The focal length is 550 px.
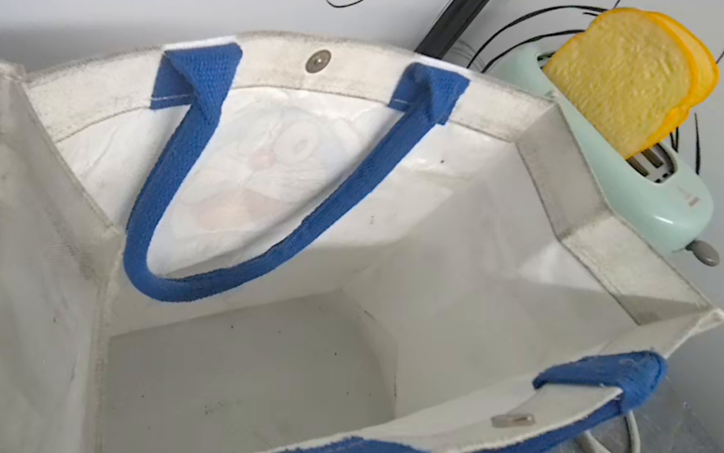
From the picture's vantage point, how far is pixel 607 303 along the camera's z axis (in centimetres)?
33.5

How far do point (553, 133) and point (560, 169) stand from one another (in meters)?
0.020

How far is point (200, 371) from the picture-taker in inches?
15.25

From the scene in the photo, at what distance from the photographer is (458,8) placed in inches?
32.07

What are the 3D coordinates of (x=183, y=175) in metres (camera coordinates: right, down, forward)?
(-0.082, -0.022, 0.240)

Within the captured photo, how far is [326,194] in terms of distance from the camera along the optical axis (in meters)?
0.361

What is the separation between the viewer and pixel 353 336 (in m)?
0.485

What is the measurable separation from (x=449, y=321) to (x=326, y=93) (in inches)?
7.38

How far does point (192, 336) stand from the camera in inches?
15.67

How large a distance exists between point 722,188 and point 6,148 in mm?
724

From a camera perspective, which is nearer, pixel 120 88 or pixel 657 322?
pixel 120 88

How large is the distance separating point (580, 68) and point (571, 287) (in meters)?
0.292

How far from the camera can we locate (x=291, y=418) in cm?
41.3

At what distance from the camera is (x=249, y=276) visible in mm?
360

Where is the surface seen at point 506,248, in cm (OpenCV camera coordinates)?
(8.0, 1.2, 36.2)

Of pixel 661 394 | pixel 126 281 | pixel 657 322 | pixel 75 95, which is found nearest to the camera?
pixel 75 95

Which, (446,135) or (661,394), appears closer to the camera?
(446,135)

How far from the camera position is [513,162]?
36.0 cm

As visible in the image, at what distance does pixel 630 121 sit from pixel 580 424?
0.371 metres

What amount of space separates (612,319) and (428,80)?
152 millimetres

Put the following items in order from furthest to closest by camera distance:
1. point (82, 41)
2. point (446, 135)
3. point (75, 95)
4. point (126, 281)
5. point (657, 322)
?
point (82, 41)
point (446, 135)
point (657, 322)
point (126, 281)
point (75, 95)

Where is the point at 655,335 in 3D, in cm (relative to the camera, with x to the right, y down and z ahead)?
(13.1, 4.7, 30.4)
